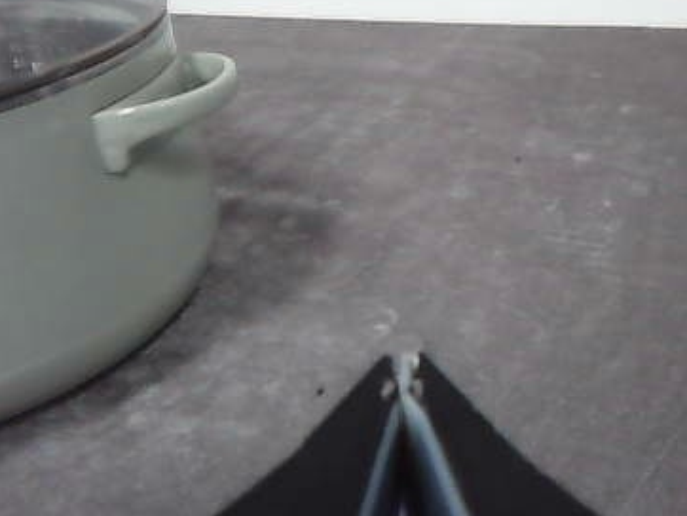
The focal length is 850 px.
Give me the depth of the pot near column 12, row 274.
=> 313 mm
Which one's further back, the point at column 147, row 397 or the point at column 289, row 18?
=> the point at column 289, row 18
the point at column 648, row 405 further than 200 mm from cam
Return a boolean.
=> true
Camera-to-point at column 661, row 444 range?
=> 309 mm
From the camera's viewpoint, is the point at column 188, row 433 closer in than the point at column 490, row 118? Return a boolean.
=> true
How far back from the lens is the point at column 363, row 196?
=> 503 mm
